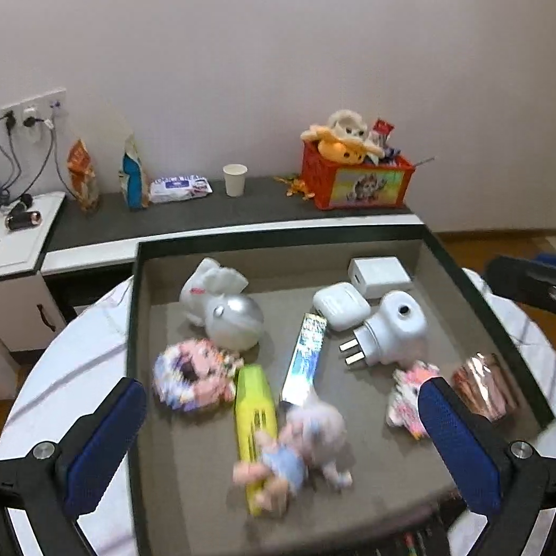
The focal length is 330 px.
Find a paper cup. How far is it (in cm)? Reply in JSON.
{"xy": [233, 180], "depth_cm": 95.6}
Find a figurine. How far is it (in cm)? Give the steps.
Pixel: (223, 308)
Edges: (191, 276), (259, 337)
Span in the image = sqrt((259 - 191)^2 + (337 - 276)^2) = 91 px
Physical span ≈ 6.7 cm
Distance from the camera = focal length * physical span / span in the image = 330 * 6.7 / 91 = 24.3 cm
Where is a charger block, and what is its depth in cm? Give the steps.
Pixel: (380, 272)
Edges: (349, 279), (410, 277)
Span in the image = sqrt((410 - 349)^2 + (279 - 277)^2) = 61 px
Physical span ≈ 5.9 cm
Distance from the camera = focal length * physical span / span in the image = 330 * 5.9 / 61 = 31.9 cm
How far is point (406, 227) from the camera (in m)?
0.307
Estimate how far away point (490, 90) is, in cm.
103.0
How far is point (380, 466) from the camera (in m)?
0.194
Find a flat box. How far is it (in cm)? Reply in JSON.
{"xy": [306, 361], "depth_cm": 23.2}
